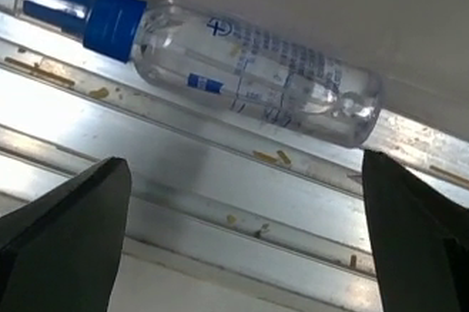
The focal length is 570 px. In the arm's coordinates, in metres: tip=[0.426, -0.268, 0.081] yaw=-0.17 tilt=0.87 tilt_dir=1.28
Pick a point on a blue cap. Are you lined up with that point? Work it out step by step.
Blue cap: at (111, 26)
Where the gripper would land if it went straight down: (228, 143)
Error right in the picture ≈ -0.040 m
Error up in the picture ≈ 0.042 m
Picture right, in the arm's axes = (cos(yaw), sin(yaw)) = (cos(-0.17), sin(-0.17)) = (0.986, -0.169)
Picture up, in the arm's axes = (-sin(yaw), cos(yaw)) = (0.169, 0.986)
Move = error right × picture right + error up × picture up = -0.040 × (0.986, -0.169) + 0.042 × (0.169, 0.986) = (-0.032, 0.048) m
New position = tip + move = (0.426, -0.268) + (-0.032, 0.048) = (0.394, -0.220) m
Distance to move = √((-0.032)² + 0.048²) = 0.058 m
Lined up (within 0.02 m)? 0.058 ≥ 0.02, so no
